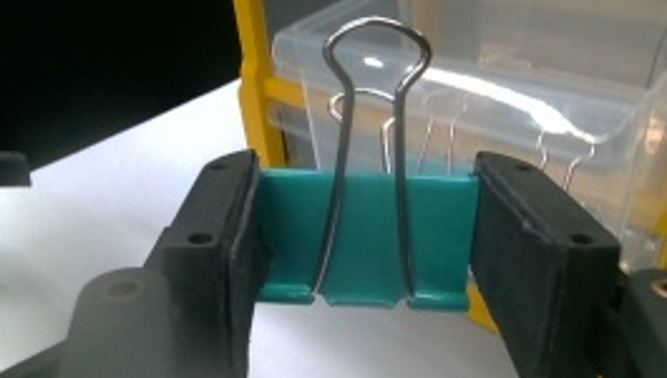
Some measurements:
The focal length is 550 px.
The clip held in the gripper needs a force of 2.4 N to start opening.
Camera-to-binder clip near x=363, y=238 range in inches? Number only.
3.8

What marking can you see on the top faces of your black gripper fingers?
They have small round holes in them.

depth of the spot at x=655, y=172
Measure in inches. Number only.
6.8

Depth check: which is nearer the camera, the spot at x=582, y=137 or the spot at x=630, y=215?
spot at x=582, y=137

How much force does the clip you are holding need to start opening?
It needs a force of 2.4 N to start opening.

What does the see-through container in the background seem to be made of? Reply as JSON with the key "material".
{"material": "plastic"}

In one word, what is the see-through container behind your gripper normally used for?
Storage

